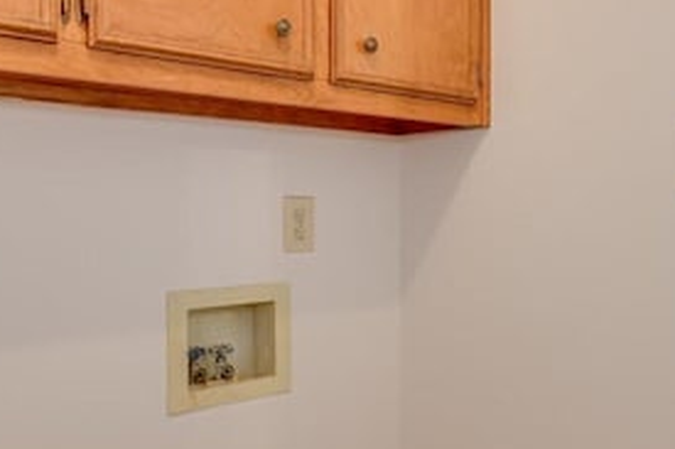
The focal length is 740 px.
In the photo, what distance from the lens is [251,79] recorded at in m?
1.34

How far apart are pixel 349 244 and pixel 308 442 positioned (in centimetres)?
47

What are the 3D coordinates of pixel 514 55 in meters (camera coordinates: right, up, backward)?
(0.40, 0.38, -1.60)

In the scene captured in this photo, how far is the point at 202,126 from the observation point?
1.61 m

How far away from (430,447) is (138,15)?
1213 mm

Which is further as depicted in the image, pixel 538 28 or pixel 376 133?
pixel 376 133

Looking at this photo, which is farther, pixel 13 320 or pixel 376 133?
pixel 376 133

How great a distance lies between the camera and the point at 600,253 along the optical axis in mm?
1449

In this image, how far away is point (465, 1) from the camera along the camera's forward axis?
5.31 feet

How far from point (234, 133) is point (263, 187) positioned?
14 cm

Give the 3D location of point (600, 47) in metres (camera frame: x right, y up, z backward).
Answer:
(0.54, 0.36, -1.43)

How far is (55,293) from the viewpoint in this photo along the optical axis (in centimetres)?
146

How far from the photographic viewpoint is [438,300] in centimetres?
181

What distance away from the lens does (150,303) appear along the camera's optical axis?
156cm

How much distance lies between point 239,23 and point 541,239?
76 cm

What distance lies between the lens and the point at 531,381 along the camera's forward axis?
5.24 ft

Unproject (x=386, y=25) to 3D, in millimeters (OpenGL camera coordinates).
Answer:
(105, 407, -1489)

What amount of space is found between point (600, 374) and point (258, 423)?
0.75m

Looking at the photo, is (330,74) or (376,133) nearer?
(330,74)

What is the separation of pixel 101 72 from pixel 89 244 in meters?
0.40

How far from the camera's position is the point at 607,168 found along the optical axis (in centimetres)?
143
